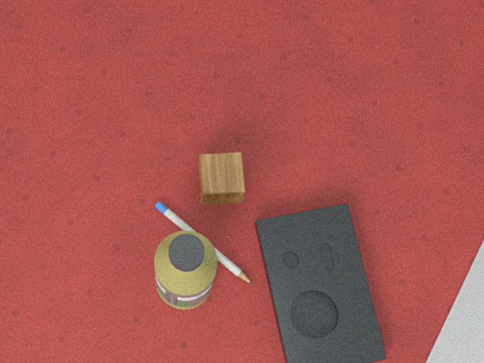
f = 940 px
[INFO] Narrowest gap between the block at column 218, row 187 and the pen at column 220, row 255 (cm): 2.5
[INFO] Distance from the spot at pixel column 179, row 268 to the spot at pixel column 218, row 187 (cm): 13.8
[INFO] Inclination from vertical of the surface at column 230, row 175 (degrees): 90
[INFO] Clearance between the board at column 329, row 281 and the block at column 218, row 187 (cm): 2.5
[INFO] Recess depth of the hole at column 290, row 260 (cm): 0.4
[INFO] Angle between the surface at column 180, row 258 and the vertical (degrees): 90
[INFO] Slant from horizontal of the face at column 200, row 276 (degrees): 61
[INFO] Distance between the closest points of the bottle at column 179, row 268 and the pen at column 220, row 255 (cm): 0.9
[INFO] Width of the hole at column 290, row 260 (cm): 1.7
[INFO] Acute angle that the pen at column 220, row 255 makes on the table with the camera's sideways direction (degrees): 40
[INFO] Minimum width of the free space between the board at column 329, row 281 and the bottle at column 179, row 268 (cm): 5.1
